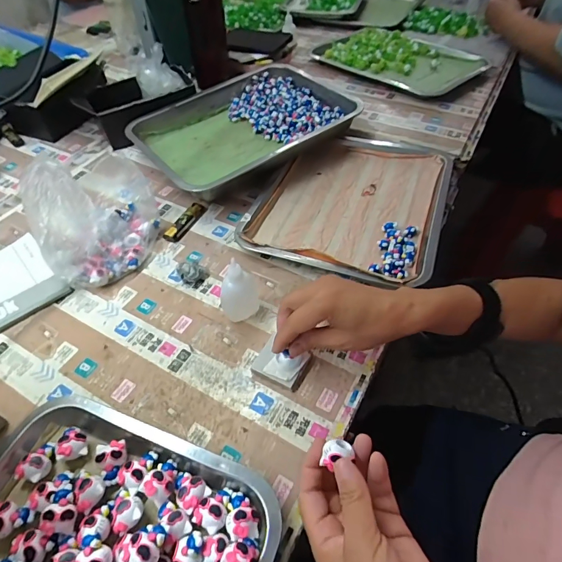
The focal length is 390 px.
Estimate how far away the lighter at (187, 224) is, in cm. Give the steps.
Edges: (202, 204), (167, 241)
Actual size ≈ 7.4 cm
Size in pixels = sqrt((202 - 167)^2 + (241 - 204)^2) = 51 px
Depth = focal length * actual size / size in pixels = 390 * 7.4 / 51 = 56.6 cm
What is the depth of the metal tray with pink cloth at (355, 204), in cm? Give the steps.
Edges: (238, 223), (434, 264)
Actual size ≈ 30.1 cm
Size in pixels = sqrt((434 - 238)^2 + (264 - 223)^2) = 200 px
Depth = focal length * actual size / size in pixels = 390 * 30.1 / 200 = 58.7 cm
